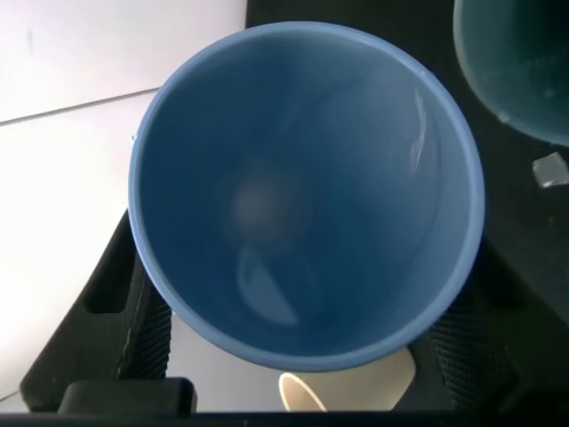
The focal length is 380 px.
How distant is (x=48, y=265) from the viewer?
45.8cm

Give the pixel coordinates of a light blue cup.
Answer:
[305, 195]

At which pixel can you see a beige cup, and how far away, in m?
[350,389], 0.309 m

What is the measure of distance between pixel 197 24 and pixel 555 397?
1.308 feet

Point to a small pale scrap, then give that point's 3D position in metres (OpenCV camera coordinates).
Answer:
[550, 169], at (0.132, -0.022, 0.200)

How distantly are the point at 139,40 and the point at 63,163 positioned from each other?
15.1 cm

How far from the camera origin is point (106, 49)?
13.68 inches

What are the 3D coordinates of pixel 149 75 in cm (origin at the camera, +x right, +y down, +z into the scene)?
(-13.8, -14.2, 38.2)

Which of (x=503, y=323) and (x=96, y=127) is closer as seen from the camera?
(x=503, y=323)

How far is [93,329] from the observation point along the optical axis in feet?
0.238

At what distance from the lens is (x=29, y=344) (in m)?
0.526

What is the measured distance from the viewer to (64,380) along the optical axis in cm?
6.4

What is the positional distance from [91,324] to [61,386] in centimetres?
1.3

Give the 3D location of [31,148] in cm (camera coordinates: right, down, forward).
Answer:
(-25.5, -6.5, 36.5)

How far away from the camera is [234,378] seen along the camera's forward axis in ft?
2.011

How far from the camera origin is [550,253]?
8.55 inches

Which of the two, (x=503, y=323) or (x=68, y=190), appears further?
(x=68, y=190)

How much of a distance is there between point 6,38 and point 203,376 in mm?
526

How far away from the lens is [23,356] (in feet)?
1.754

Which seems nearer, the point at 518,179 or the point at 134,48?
the point at 518,179
